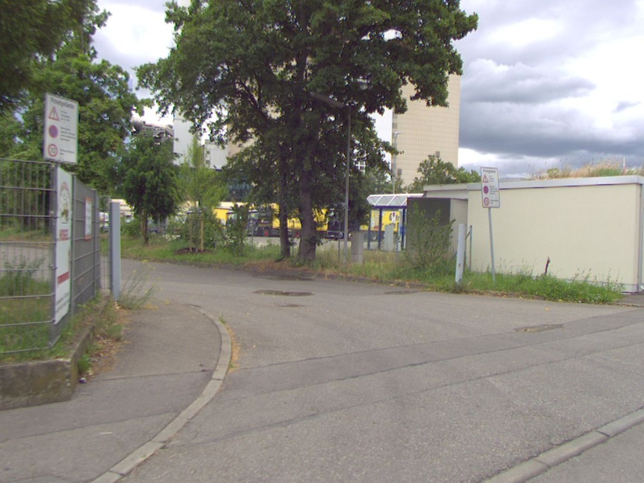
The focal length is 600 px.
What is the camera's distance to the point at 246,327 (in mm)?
8111

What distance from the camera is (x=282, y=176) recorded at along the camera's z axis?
68.4 feet

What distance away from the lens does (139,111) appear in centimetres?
3292

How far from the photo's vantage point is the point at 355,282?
16.3 m

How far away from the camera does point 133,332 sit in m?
6.94

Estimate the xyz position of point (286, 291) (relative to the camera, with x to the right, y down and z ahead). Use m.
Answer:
(-0.79, 1.06, 13.15)

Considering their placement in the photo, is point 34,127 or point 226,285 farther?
point 34,127

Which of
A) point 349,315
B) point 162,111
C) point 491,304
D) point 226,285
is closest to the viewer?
point 349,315

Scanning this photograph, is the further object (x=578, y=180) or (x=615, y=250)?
(x=578, y=180)

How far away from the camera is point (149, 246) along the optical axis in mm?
27366

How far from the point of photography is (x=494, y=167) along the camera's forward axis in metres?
15.4

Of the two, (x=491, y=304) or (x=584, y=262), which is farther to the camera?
(x=584, y=262)

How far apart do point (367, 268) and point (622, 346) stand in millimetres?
9959

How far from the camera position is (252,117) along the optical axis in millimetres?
23026

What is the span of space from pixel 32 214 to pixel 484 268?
1346cm

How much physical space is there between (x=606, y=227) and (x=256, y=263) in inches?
439

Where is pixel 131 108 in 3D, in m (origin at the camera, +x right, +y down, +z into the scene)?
(-11.00, -7.34, 33.90)

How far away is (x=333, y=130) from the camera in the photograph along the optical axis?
20873 millimetres

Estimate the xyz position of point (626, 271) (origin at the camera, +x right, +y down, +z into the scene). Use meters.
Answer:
(7.56, 0.72, 15.22)

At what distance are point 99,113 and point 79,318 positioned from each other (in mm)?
27743

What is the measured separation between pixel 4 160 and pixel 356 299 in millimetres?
8484

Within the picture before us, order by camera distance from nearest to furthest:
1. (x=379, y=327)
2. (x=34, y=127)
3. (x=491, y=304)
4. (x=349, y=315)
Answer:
(x=379, y=327) → (x=349, y=315) → (x=491, y=304) → (x=34, y=127)

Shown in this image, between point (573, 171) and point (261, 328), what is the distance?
12.0m
